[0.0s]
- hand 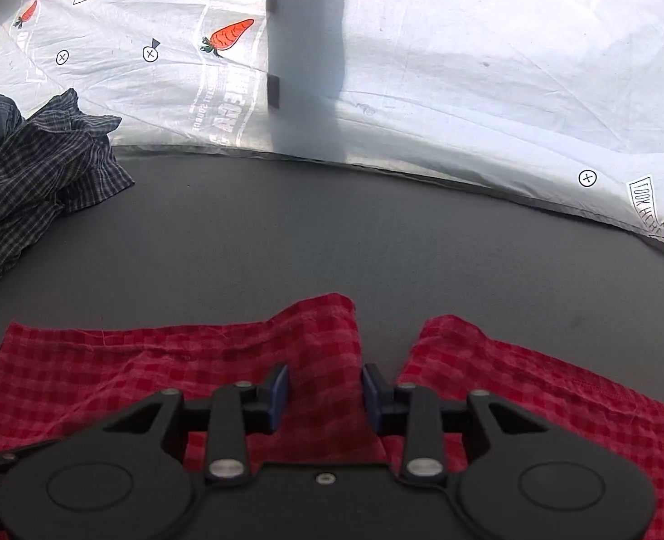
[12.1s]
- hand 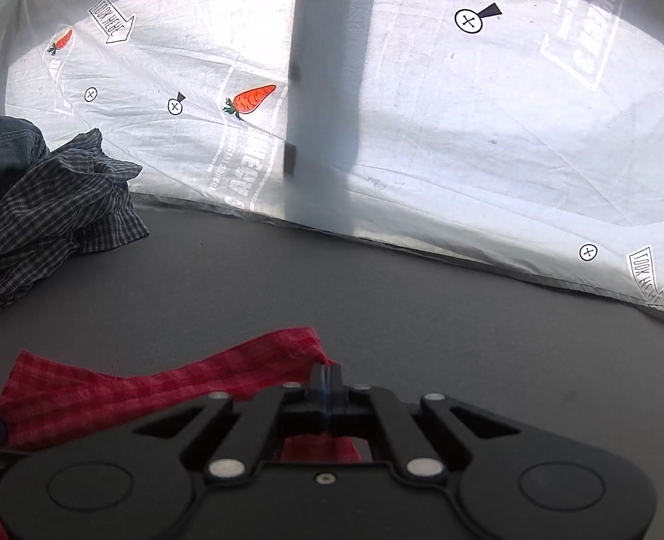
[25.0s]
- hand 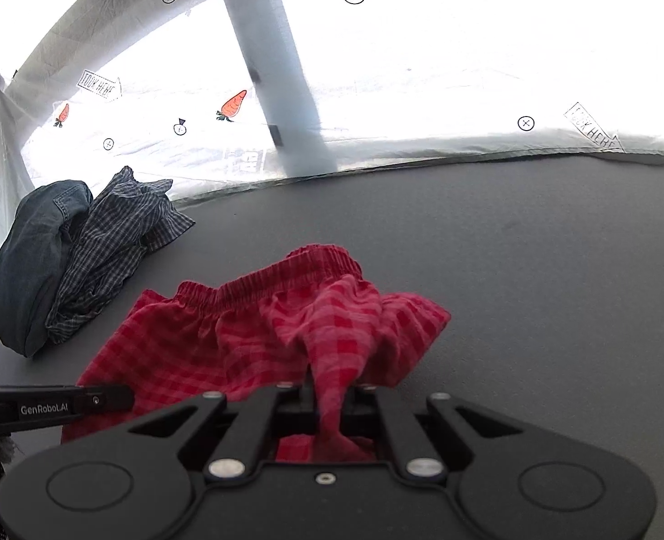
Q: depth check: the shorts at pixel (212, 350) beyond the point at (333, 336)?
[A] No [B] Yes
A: [B]
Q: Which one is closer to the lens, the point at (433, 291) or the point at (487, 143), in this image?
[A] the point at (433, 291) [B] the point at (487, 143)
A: [A]
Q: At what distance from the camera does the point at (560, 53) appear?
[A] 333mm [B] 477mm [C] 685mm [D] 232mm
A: [A]
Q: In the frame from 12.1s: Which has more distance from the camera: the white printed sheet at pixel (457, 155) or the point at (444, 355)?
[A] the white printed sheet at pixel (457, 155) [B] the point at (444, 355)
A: [A]
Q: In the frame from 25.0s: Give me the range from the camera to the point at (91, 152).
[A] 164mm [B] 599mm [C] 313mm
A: [B]
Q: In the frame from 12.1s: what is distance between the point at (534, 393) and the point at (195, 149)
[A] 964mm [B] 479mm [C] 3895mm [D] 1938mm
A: [B]
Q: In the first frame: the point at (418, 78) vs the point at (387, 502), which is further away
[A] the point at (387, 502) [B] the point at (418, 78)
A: [B]
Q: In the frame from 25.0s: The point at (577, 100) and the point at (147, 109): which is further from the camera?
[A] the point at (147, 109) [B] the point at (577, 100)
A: [A]
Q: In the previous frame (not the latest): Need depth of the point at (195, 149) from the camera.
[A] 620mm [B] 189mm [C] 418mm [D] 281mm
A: [C]
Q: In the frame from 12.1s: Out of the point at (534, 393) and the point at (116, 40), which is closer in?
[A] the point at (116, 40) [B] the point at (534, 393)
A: [B]
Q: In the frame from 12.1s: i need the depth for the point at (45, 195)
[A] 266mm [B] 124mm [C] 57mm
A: [A]
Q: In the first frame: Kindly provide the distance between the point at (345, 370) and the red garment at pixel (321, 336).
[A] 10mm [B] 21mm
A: [B]
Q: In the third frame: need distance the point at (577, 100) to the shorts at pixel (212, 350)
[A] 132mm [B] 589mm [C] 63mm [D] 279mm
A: [B]
